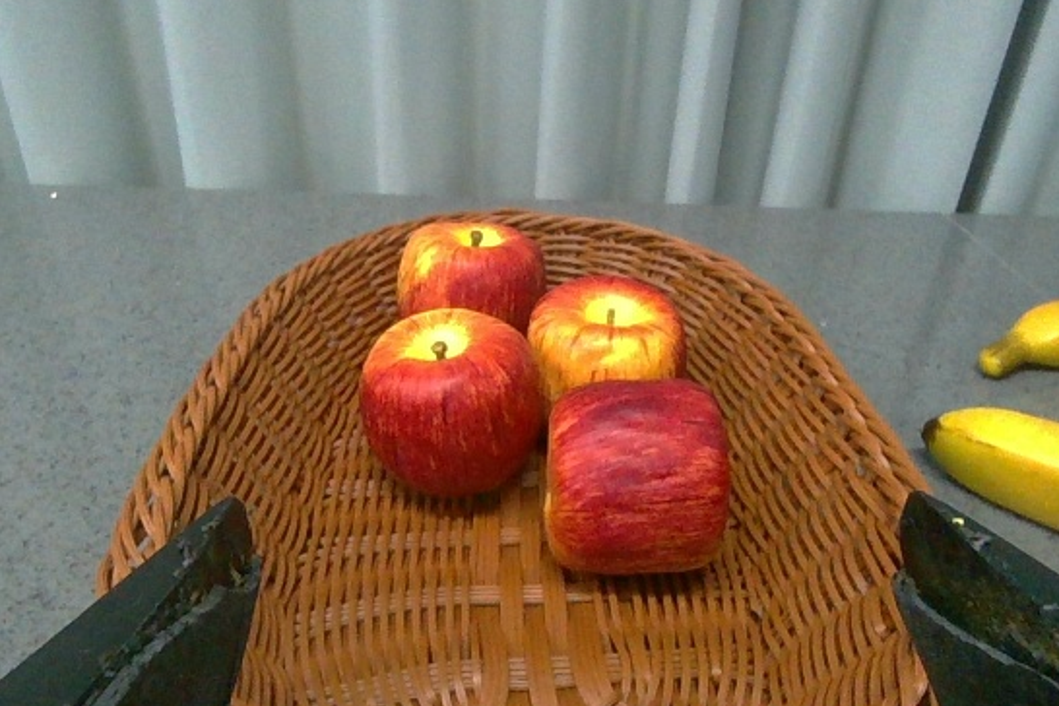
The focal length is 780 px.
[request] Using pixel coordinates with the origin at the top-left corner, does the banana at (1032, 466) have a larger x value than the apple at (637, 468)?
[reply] yes
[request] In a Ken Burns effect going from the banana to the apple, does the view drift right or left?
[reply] left
